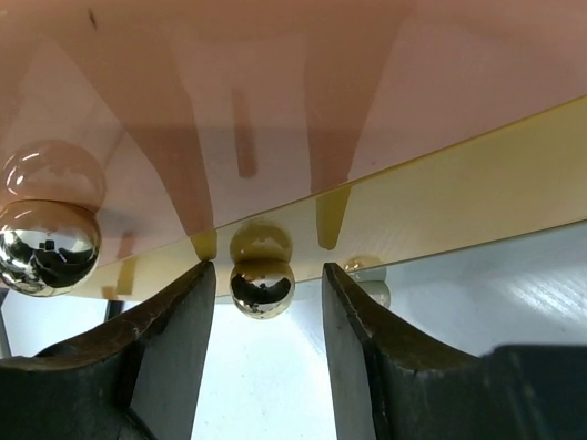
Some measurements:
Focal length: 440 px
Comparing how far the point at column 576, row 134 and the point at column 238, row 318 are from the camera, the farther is the point at column 238, row 318.
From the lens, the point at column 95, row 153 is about 8 centimeters away.
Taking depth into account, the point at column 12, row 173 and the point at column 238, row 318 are 27 centimeters apart.
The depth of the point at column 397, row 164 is 10 centimeters.
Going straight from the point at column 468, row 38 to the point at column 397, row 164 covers 4 centimeters.
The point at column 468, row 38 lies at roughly 6 centimeters from the camera.
